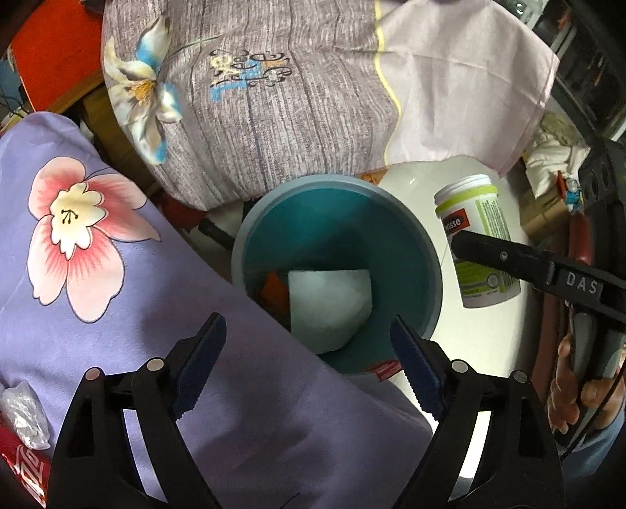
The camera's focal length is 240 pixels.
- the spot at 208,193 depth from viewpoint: 40.2 centimeters
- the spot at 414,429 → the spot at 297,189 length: 26.2 centimeters
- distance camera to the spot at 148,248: 12.9 centimeters
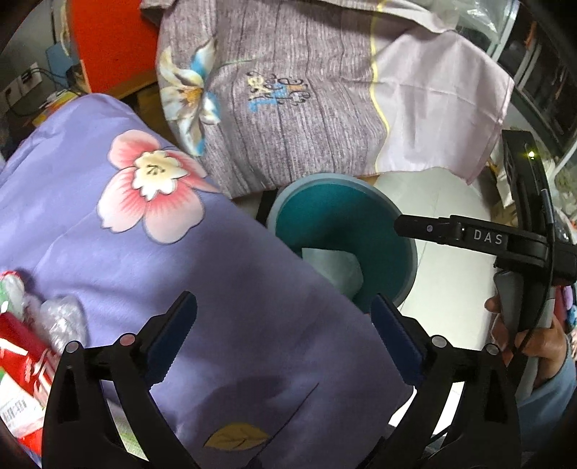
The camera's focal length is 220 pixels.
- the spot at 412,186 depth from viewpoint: 103.7 centimeters
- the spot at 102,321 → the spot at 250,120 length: 36.6 centimeters
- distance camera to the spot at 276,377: 14.1 centimeters
